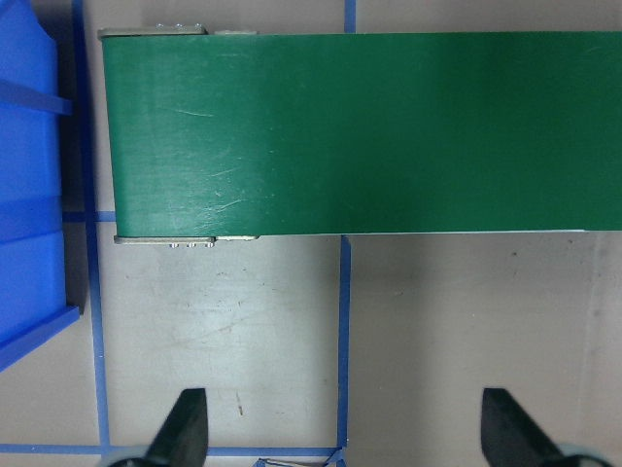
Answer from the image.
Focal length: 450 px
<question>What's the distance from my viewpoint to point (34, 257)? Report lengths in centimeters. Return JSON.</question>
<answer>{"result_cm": 37.3}</answer>
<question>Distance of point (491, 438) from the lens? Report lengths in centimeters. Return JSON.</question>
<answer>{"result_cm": 13.7}</answer>
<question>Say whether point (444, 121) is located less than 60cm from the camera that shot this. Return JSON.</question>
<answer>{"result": true}</answer>
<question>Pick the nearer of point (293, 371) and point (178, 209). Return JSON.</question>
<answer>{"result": "point (178, 209)"}</answer>
